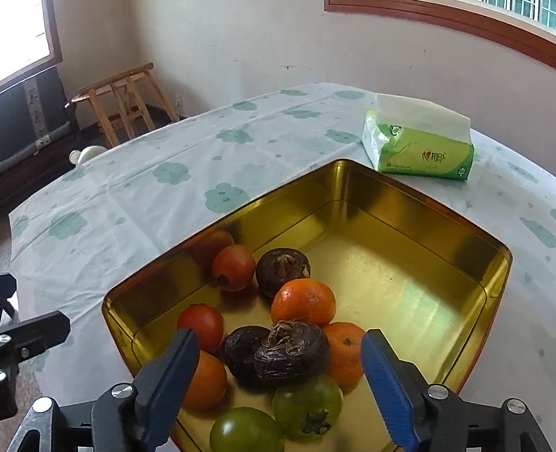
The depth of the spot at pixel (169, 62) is 179.6 cm.
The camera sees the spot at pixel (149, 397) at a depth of 6.4 cm.
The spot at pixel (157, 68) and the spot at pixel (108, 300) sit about 242.5 cm from each other.
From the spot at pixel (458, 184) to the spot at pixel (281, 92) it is 44.9 cm.
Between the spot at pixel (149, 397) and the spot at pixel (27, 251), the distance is 33.4 cm.
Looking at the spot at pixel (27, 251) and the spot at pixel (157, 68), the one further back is the spot at pixel (157, 68).
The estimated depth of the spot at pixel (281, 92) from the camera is 62.5 cm.
